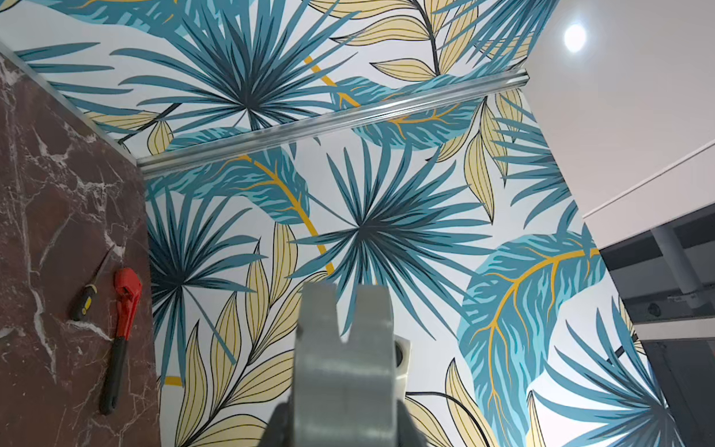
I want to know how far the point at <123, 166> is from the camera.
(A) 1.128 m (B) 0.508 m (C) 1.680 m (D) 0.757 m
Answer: D
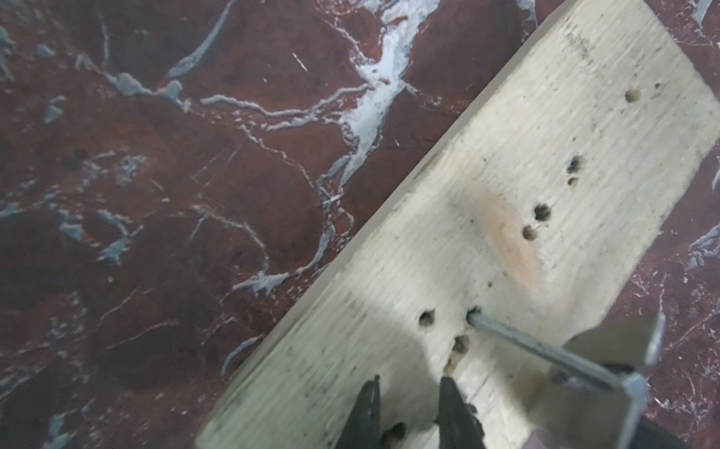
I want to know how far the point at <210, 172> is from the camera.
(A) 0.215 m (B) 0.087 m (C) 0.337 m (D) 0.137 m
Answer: D
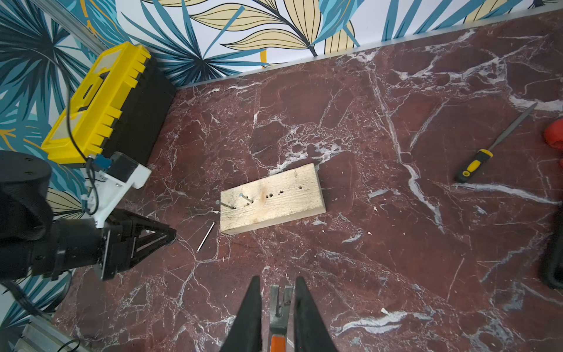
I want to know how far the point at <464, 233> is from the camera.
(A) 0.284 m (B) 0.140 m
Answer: A
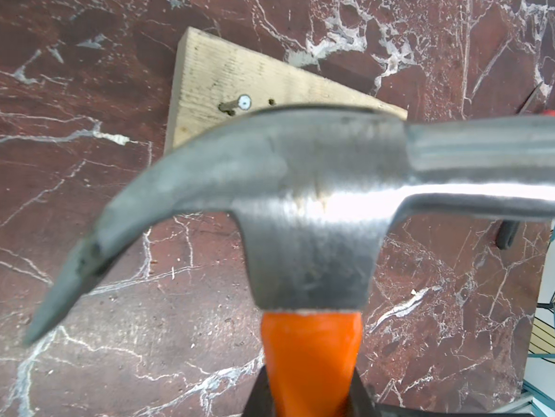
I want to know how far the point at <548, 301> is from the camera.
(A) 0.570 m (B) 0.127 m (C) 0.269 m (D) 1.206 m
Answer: A
